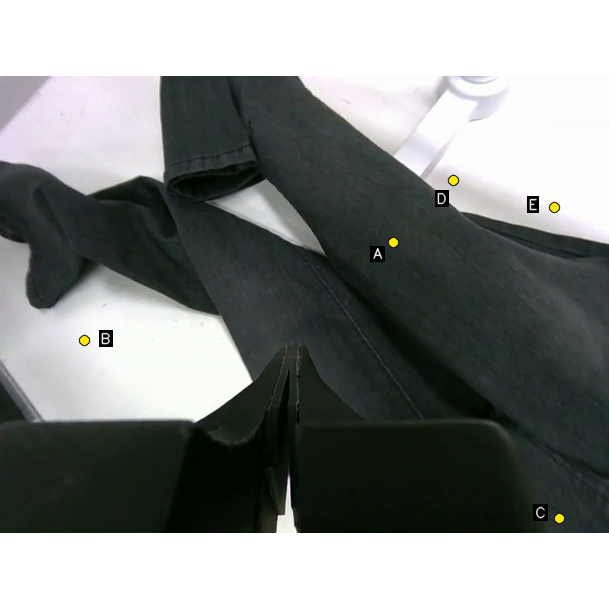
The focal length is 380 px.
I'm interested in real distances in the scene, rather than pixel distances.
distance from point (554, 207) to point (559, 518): 21.9 cm
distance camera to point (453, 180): 31.8 cm
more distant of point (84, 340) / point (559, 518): point (84, 340)
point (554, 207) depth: 29.1 cm
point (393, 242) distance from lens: 24.9 cm
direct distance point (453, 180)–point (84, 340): 37.2 cm
